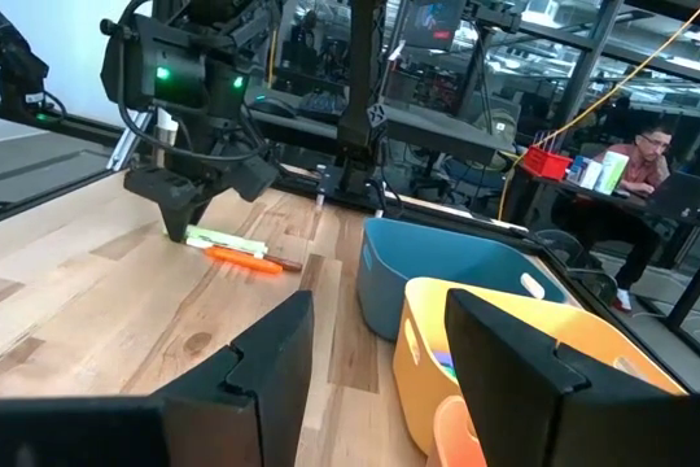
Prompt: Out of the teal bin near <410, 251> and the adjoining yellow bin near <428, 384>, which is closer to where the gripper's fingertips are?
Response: adjoining yellow bin

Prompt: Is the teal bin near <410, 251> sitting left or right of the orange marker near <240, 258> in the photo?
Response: right

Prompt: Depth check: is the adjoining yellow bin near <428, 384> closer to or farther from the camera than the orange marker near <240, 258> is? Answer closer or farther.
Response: closer

